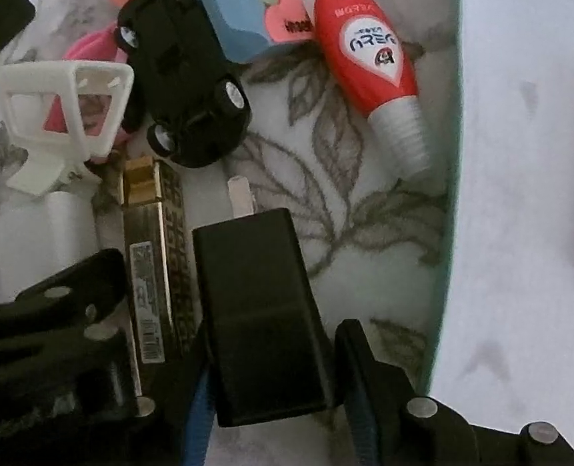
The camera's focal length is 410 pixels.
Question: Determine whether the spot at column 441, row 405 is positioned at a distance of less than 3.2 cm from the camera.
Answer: no

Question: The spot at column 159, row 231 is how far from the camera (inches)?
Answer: 4.8 in

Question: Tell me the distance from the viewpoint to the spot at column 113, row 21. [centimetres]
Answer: 16.6 cm

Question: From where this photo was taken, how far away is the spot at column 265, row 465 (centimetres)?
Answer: 12.3 cm

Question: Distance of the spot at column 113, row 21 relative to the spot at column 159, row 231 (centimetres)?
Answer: 11.8 cm

